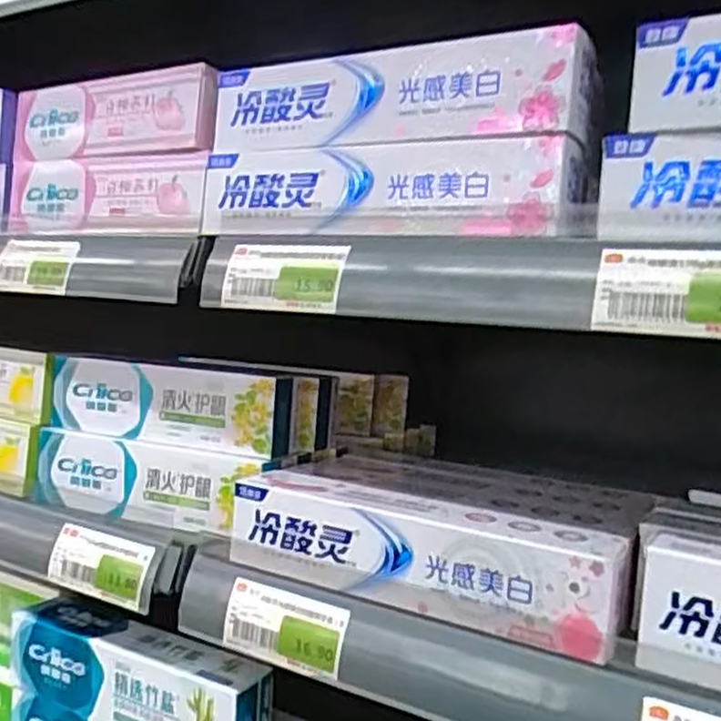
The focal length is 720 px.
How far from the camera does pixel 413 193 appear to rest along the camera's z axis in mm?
390

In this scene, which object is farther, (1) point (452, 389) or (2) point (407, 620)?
(1) point (452, 389)

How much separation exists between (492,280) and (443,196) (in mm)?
54

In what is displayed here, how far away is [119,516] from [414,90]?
353 millimetres

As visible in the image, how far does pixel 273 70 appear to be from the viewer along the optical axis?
441 mm

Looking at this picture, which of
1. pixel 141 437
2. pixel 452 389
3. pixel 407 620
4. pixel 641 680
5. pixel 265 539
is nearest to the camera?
pixel 641 680

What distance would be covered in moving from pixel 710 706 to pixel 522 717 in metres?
0.085

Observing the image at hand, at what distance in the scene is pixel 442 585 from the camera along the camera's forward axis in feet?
1.271

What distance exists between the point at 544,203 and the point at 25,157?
0.417 m

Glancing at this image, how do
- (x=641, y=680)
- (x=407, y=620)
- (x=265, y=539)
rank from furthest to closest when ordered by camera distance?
1. (x=265, y=539)
2. (x=407, y=620)
3. (x=641, y=680)

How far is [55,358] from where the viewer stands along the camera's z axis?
22.10 inches

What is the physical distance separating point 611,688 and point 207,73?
42.4cm

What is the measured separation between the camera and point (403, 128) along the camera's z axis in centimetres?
39.1

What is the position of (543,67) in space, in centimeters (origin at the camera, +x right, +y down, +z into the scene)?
(8.8, -14.2, 35.0)

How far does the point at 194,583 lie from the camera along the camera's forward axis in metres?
0.457

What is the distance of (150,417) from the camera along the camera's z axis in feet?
1.737

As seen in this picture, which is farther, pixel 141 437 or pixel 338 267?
pixel 141 437

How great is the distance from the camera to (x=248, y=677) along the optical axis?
0.480 m

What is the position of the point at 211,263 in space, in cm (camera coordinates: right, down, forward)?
(-9.3, -6.1, 45.4)

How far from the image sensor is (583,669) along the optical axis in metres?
0.352

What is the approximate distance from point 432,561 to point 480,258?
0.534 feet

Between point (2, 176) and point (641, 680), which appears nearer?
point (641, 680)

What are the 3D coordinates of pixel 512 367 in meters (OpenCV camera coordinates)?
(0.150, 0.007, 0.715)
